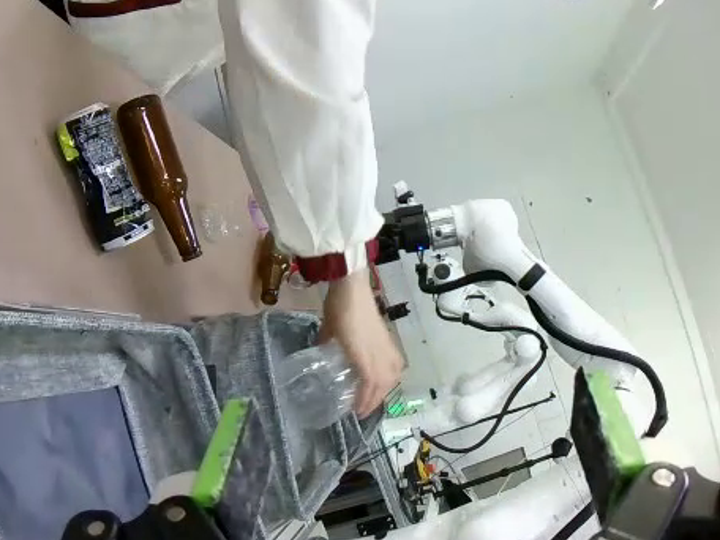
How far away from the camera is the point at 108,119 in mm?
486

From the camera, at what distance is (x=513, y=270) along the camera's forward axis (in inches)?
41.48

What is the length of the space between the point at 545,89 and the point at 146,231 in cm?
416.8

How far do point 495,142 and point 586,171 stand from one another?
0.726 meters

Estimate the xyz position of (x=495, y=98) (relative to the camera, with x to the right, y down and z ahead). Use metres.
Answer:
(1.011, -1.291, 4.108)

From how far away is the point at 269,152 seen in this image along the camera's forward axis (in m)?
0.497

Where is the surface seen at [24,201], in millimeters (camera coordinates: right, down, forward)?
(-273, -52, 408)

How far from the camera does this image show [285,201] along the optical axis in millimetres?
514

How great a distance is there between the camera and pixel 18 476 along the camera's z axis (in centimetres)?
30.7

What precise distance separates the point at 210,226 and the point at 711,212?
3.297 meters

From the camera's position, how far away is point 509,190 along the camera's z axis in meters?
4.087

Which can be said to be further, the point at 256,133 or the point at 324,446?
the point at 324,446

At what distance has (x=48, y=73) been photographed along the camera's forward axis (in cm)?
47.6

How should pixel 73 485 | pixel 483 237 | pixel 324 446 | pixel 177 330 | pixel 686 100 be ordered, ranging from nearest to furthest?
1. pixel 73 485
2. pixel 177 330
3. pixel 324 446
4. pixel 483 237
5. pixel 686 100

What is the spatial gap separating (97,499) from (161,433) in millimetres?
108

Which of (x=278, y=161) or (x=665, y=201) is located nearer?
(x=278, y=161)

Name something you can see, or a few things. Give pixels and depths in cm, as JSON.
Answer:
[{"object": "dark can", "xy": [103, 174], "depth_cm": 47.8}]

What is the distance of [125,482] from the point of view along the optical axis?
41.6 centimetres
